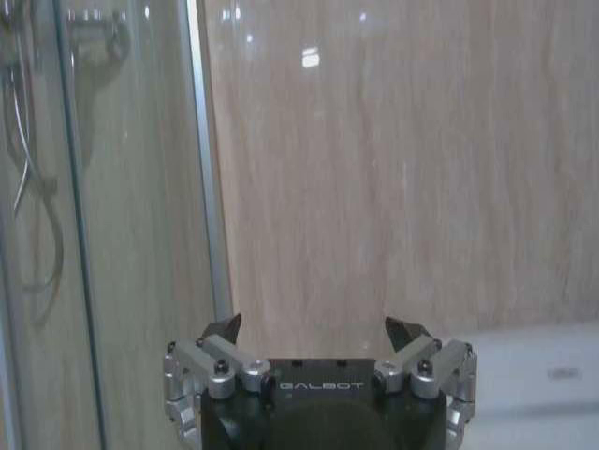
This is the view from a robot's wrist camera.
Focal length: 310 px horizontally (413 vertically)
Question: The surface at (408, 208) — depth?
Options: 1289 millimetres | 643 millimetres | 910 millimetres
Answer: 643 millimetres

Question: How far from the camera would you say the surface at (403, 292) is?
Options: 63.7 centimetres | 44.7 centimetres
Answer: 63.7 centimetres

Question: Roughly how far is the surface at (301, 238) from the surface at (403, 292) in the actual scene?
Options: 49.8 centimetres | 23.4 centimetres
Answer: 23.4 centimetres

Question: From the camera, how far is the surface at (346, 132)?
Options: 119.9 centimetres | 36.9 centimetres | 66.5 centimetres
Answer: 66.5 centimetres

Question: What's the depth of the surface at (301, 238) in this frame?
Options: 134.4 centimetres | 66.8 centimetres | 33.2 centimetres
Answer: 66.8 centimetres

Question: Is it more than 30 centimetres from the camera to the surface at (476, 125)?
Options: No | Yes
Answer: Yes

